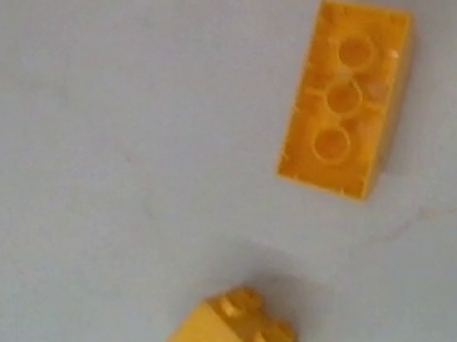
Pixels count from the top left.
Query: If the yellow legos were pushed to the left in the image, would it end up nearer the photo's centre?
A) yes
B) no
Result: A
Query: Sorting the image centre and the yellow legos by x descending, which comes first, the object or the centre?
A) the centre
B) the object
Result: B
